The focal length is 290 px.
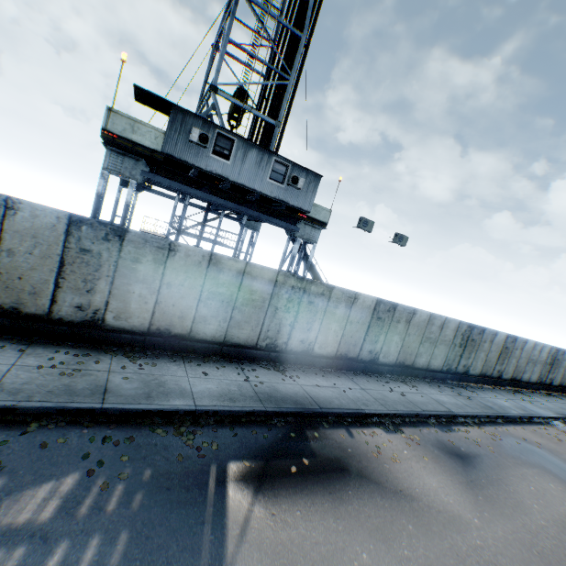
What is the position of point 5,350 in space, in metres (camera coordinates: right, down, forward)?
(-6.45, 1.58, 6.82)

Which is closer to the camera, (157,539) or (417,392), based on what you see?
(157,539)

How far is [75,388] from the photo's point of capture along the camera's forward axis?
6.29 meters

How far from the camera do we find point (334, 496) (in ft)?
19.0

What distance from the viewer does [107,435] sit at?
5571mm

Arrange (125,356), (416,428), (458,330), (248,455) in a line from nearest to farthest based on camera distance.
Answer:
(248,455) < (125,356) < (416,428) < (458,330)

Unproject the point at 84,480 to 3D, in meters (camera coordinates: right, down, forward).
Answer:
(-3.09, 3.07, 4.57)

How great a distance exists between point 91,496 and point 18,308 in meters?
5.57

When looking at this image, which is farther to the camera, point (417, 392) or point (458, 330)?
point (458, 330)

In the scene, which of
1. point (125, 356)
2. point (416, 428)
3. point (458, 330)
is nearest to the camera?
point (125, 356)

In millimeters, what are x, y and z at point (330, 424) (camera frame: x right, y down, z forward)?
(1375, 4059, 8407)

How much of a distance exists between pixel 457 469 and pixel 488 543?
243 cm

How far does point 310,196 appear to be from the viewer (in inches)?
555

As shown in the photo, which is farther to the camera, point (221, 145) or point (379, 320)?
point (379, 320)

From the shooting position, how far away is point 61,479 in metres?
4.47

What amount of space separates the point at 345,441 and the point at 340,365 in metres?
4.85

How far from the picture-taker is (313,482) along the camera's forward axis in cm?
599

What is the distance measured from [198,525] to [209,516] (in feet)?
0.72

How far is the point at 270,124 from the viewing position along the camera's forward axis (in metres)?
17.6

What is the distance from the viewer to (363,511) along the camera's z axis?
18.5 feet

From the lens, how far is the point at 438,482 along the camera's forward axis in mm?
7248

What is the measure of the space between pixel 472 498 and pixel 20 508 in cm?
895

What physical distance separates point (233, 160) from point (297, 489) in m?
11.5
